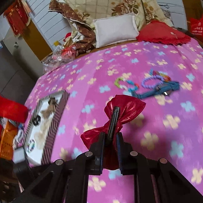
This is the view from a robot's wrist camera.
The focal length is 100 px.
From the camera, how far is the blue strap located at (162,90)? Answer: 23.2 centimetres.
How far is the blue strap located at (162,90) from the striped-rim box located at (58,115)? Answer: Somewhere around 36.4 centimetres.
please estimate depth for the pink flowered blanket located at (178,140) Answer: Roughly 14.9 centimetres.
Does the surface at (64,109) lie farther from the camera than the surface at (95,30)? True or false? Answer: False.
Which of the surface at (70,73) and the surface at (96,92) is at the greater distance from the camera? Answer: Farther: the surface at (70,73)
